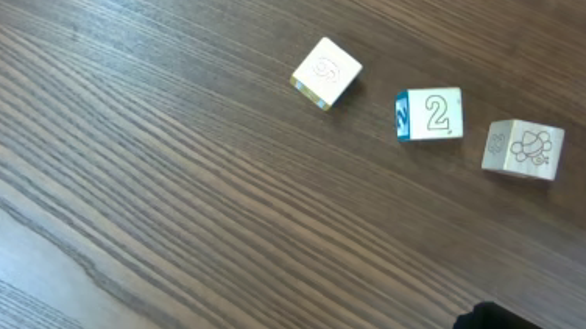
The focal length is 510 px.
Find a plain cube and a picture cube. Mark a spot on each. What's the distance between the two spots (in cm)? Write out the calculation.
Plain cube: at (522, 153), depth ≈ 28.6 cm
Picture cube: at (429, 106), depth ≈ 29.2 cm
Difference across the image ≈ 5.8 cm
Depth difference = 29.2 - 28.6 = 0.6 cm
Total distance = √(difference across the image² + depth difference²) = √(5.8² + 0.6²) = 5.8 cm
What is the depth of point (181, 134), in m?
0.332
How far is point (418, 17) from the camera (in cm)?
32.3
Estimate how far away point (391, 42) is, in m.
0.324
